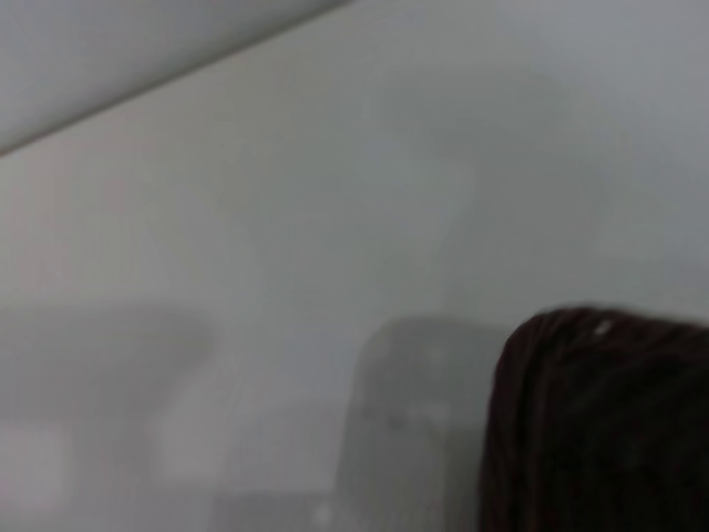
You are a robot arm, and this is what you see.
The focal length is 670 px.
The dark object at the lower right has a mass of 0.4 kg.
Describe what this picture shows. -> A blurry close view shows a pale grey surface with soft shadows and a dark, round-cornered object in the lower right.
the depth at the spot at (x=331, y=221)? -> Approximately 13.8 inches
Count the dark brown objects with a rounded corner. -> Just one
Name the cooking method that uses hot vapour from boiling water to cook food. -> Steaming
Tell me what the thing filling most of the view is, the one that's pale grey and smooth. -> It is a plain, flat surface with soft shadows on it, though exactly what it belongs to is unclear.
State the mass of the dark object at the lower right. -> The dark object at the lower right has a mass of 0.4 kg.
